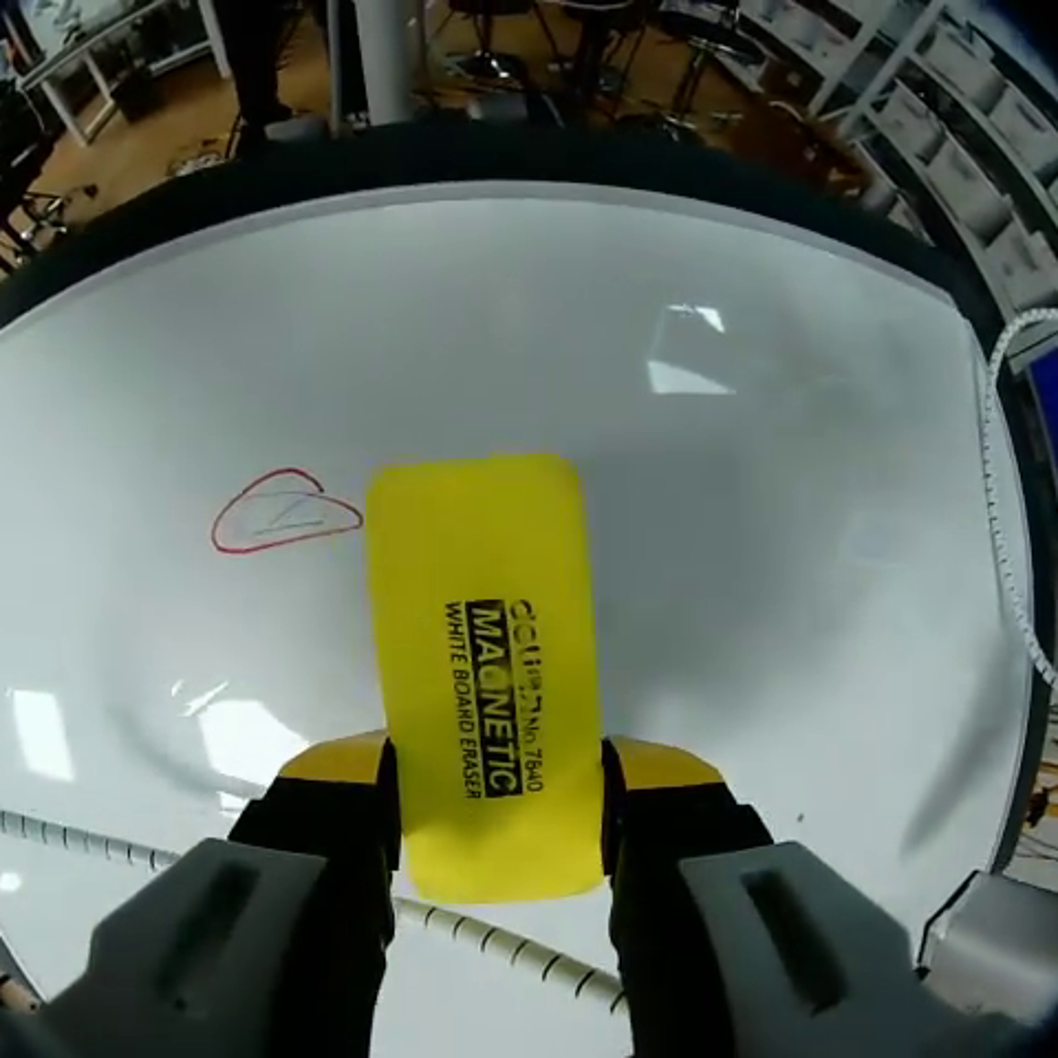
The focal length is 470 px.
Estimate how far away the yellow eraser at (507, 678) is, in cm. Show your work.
Physical size ~ 4.6 cm
Edges: (382, 688), (593, 672)
Size in pixels = sqrt((593 - 382)**2 + (688 - 672)**2) = 212 px
Depth = focal length * physical size / size in pixels = 470 * 4.6 / 212 = 10.2 cm
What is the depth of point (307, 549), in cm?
14.8
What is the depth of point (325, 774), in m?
0.081
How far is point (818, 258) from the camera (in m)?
0.189
